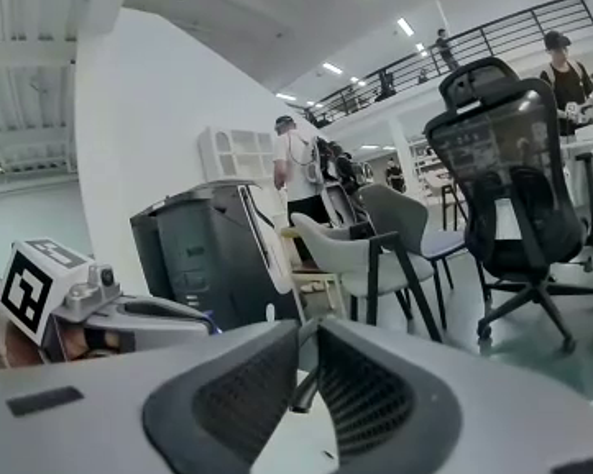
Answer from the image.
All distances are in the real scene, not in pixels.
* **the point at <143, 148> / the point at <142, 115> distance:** 0.40 metres
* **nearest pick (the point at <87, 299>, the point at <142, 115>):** the point at <87, 299>
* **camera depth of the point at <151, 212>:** 1.36 metres
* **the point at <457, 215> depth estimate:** 2.72 metres
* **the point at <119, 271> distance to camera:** 1.34 metres
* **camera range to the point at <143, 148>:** 2.27 metres
